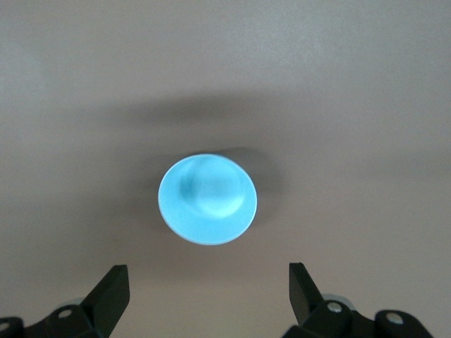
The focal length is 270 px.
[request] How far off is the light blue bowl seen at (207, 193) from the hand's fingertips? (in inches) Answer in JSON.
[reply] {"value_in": 9}
